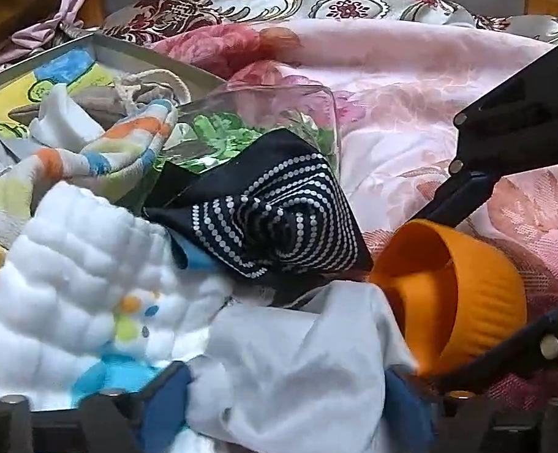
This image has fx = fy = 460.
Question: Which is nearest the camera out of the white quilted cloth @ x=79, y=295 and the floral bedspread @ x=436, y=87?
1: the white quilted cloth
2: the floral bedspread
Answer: 1

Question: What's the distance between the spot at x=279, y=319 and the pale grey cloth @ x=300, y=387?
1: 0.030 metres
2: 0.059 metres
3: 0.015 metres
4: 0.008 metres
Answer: 1

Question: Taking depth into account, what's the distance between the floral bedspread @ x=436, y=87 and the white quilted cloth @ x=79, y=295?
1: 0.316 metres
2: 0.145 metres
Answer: 1

